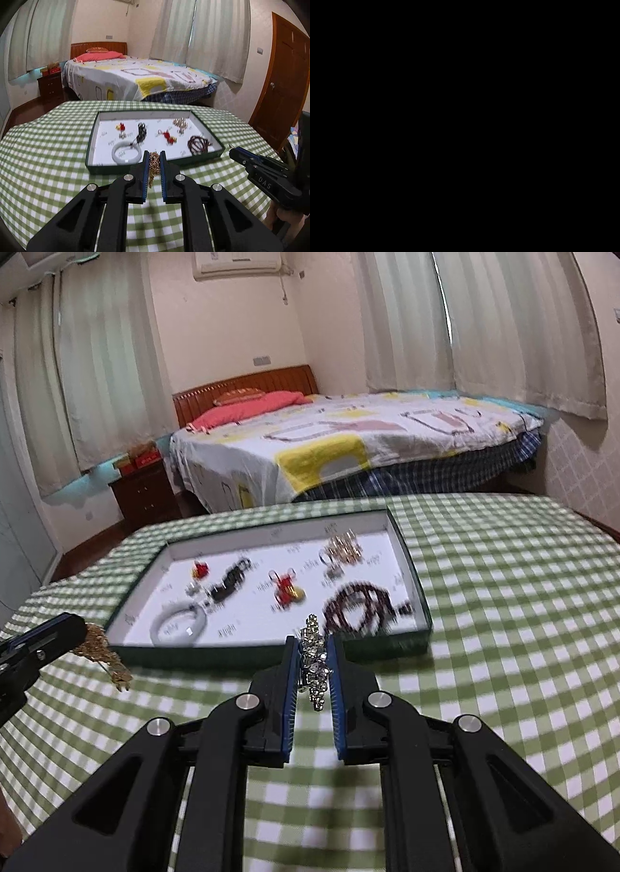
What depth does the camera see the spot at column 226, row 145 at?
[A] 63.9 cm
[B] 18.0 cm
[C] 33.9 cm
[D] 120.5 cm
[C]
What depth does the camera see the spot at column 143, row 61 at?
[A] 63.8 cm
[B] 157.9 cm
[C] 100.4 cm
[B]
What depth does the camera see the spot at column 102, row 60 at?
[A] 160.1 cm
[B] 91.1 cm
[A]
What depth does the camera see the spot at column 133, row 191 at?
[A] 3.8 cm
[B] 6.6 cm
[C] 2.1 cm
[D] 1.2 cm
[B]
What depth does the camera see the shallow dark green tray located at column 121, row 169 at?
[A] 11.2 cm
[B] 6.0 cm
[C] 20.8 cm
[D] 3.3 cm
[C]
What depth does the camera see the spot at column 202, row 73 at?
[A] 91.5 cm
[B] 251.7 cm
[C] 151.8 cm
[C]
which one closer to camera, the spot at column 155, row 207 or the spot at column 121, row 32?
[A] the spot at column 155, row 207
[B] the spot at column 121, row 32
[A]
